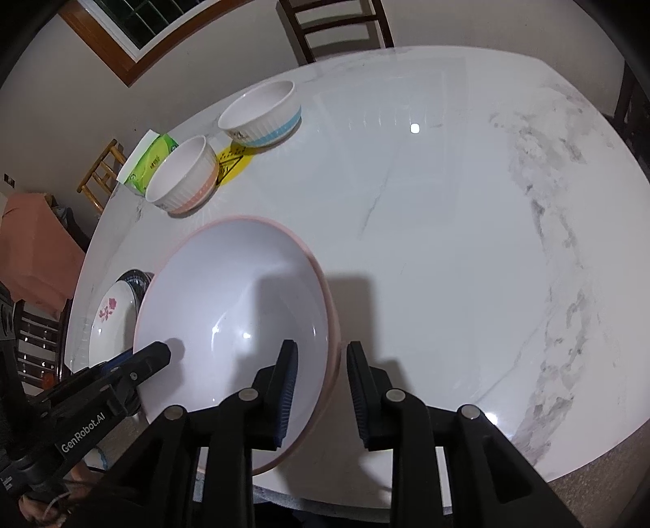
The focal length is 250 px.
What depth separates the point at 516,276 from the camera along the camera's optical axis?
146 millimetres

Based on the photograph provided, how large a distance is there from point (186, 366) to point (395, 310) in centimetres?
16.0

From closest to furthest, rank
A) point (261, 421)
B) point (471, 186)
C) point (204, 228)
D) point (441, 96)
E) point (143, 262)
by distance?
point (261, 421)
point (204, 228)
point (471, 186)
point (441, 96)
point (143, 262)

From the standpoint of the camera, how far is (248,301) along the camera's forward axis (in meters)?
0.179

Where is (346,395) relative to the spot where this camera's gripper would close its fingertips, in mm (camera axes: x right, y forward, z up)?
(17, 32, -44)

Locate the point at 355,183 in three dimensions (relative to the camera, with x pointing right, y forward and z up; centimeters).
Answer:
(3.3, 22.5, 9.3)

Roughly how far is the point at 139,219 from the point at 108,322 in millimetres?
216

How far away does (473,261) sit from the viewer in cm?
16.3

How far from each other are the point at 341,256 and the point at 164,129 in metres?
1.419

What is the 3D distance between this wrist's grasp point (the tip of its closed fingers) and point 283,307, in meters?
0.052

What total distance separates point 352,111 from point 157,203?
0.912 ft

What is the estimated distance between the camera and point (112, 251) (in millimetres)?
391

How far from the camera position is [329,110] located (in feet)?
0.954

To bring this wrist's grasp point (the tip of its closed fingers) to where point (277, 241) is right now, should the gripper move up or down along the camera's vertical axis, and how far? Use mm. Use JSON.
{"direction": "up", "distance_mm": 61}

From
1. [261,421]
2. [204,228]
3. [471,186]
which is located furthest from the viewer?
[471,186]

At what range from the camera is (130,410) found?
104mm

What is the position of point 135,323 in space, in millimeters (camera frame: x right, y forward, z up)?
(-240, 253, -55)

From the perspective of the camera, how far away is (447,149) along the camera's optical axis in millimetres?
205

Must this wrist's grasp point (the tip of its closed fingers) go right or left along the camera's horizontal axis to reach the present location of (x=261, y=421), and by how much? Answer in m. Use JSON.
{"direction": "left", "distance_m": 0.020}

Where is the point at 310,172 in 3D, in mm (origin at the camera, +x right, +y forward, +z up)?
(-12, 250, 117)

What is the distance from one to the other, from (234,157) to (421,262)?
0.299 m

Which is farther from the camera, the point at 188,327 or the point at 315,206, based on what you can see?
the point at 315,206

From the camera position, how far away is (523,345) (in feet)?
0.422

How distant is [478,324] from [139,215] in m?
0.544

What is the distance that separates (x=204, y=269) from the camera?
16.6cm

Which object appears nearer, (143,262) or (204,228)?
(204,228)

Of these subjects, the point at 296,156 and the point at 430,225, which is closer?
the point at 430,225
